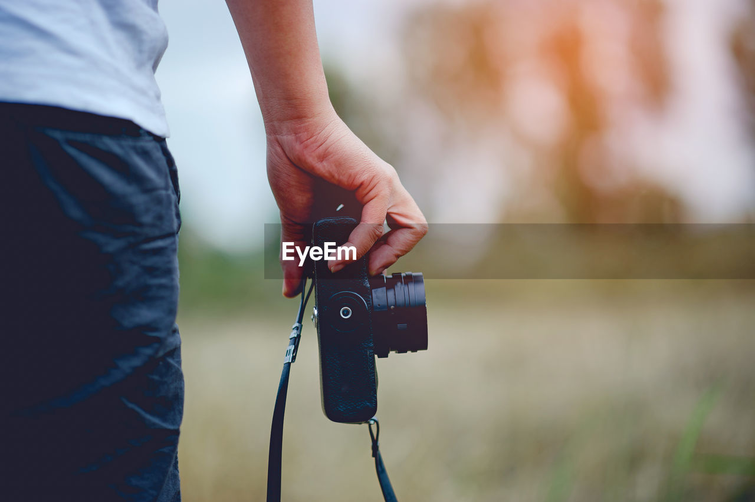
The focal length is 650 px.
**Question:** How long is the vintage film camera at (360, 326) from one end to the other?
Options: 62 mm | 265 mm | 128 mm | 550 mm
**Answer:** 128 mm

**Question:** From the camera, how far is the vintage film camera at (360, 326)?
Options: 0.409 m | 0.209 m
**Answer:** 0.409 m

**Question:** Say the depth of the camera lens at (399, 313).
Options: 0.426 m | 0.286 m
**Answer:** 0.426 m

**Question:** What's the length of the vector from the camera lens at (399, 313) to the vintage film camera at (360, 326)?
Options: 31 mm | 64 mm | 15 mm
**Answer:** 31 mm

